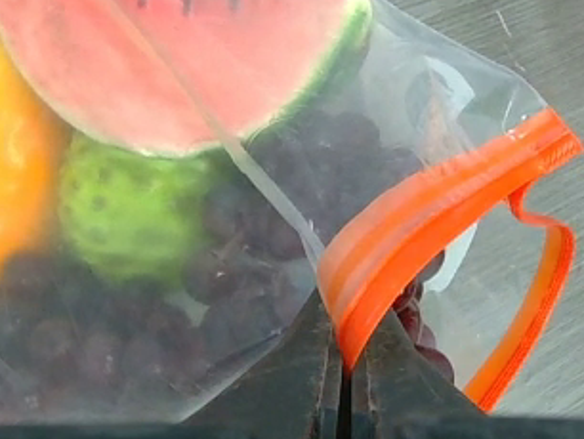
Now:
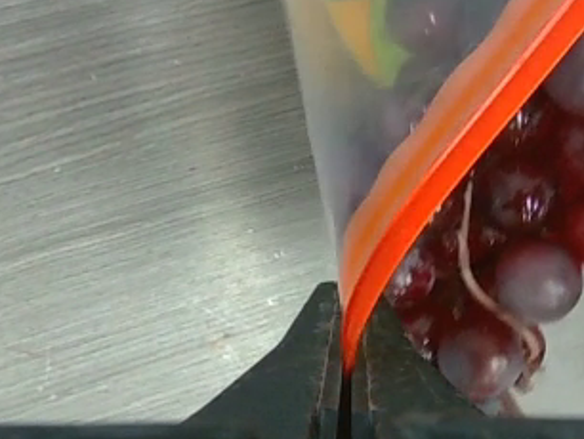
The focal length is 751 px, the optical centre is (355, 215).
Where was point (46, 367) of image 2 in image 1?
out of view
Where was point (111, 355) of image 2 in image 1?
out of view
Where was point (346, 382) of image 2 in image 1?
on the gripper
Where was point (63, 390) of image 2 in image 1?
out of view
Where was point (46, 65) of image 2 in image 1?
out of view
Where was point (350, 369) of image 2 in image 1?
on the gripper
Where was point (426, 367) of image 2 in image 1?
on the gripper
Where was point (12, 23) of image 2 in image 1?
out of view
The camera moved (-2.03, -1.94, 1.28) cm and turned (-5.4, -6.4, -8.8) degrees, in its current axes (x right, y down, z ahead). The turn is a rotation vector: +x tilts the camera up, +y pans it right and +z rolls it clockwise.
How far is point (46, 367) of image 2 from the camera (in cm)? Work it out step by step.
Match in image 1: out of view, so can't triangulate
Depth ~ 32.8 cm
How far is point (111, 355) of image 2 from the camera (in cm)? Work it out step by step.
Match in image 1: out of view, so can't triangulate
Depth ~ 33.6 cm
